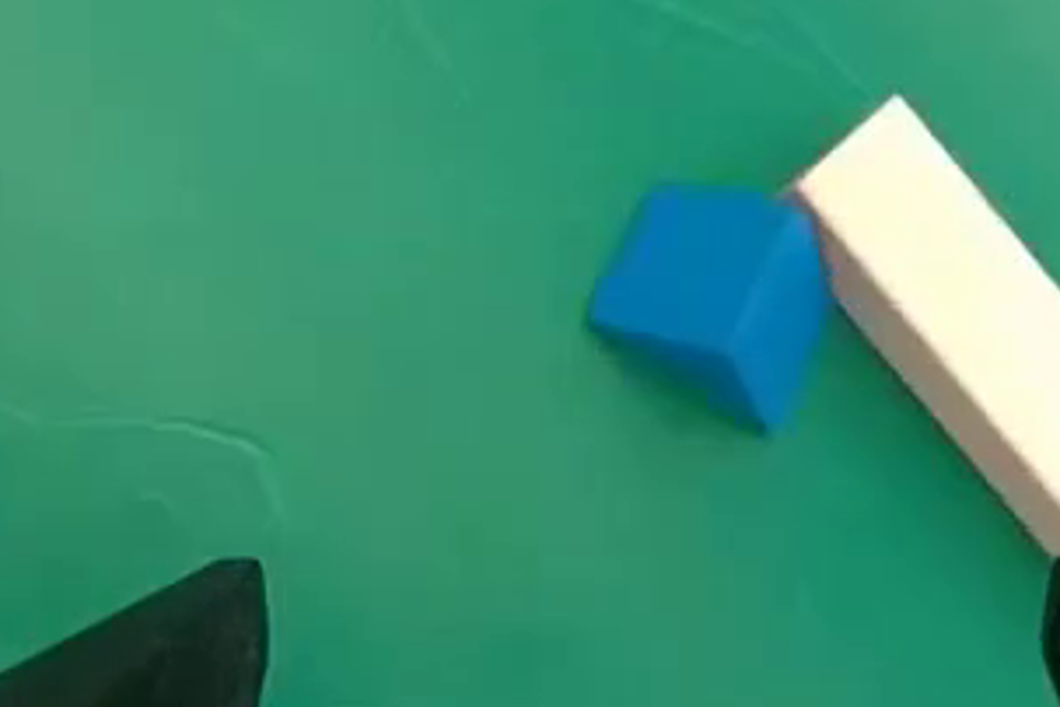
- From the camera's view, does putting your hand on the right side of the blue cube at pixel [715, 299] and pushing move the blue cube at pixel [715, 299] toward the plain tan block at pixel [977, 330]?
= no
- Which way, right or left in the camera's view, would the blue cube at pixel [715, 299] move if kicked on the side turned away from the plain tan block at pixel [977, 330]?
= right
